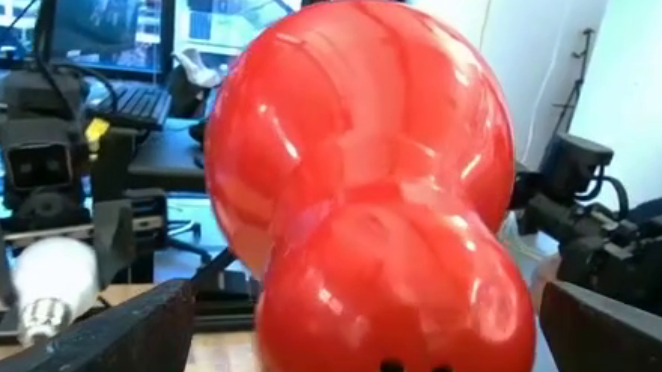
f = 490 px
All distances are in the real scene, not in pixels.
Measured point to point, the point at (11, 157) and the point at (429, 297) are 372 mm apart.
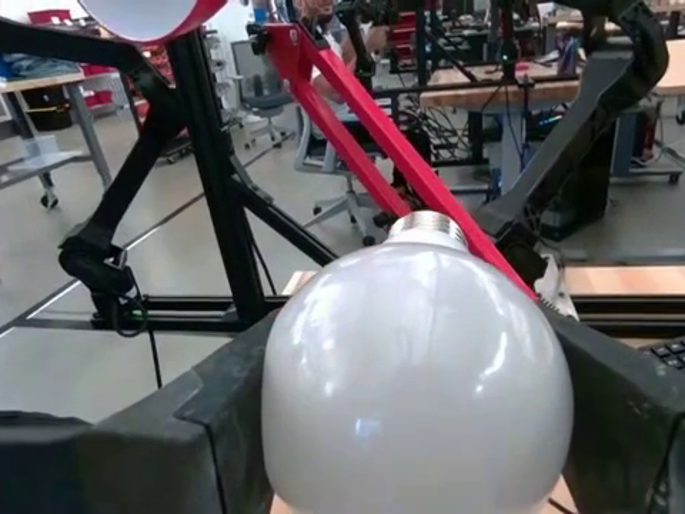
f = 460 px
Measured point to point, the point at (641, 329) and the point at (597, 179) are 2069 mm apart.
